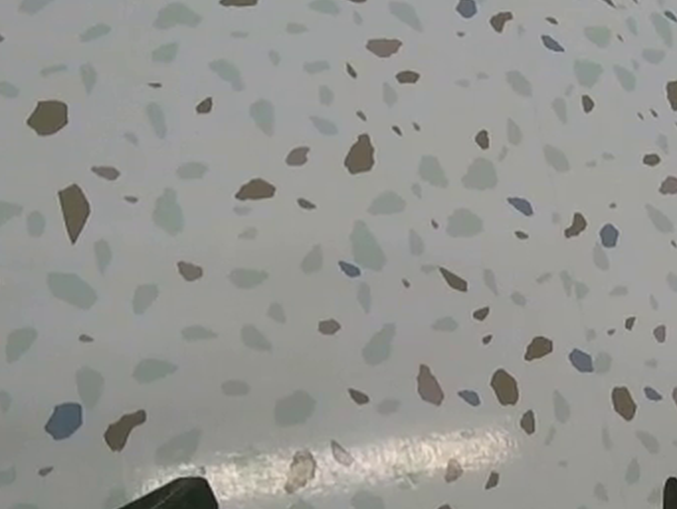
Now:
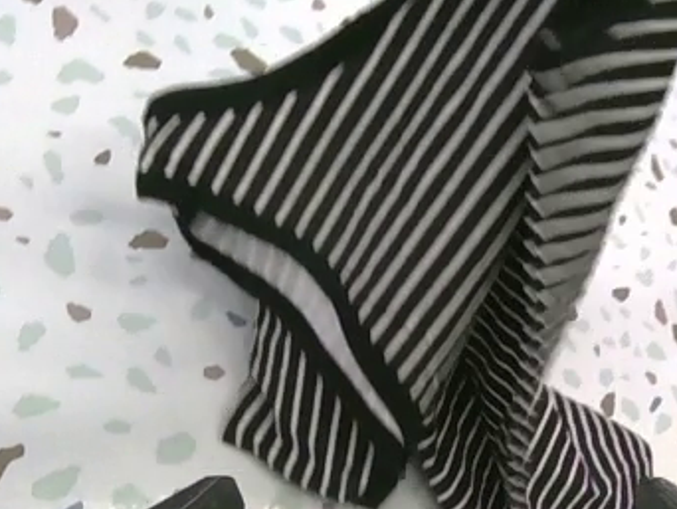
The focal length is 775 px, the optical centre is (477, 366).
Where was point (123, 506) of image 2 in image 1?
[245, 470]
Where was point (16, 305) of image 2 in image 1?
[129, 268]
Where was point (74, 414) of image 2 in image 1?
[191, 377]
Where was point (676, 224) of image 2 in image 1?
out of view
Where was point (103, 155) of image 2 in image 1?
[205, 103]
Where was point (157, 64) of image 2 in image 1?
[254, 0]
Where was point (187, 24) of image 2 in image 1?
out of view
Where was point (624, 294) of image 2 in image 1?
out of view
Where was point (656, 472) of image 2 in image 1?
out of view
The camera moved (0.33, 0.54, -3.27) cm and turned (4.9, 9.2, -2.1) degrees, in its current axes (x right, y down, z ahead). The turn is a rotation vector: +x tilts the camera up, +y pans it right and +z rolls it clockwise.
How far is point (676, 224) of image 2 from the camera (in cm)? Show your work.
In image 1: out of view, so can't triangulate
Estimated depth: about 63.7 cm
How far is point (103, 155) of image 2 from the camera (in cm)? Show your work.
In image 1: (205, 103)
Lens distortion: small
With the camera's turn undone = (205, 103) rotated by (-4.9, -9.2, 2.1) degrees = (75, 147)
Disparity in x = 75 - 103 = -28 px
Pixels from centre = 75 - 477 = -402 px
Depth = (focal length * move right - pixels from centre * move ahead) / disparity = (775 * 0.33 - (-402) * (-3.27)) / (-28) = (255.75 - 1314.54) / (-28) = -1058.79 / (-28) = 37.8 cm
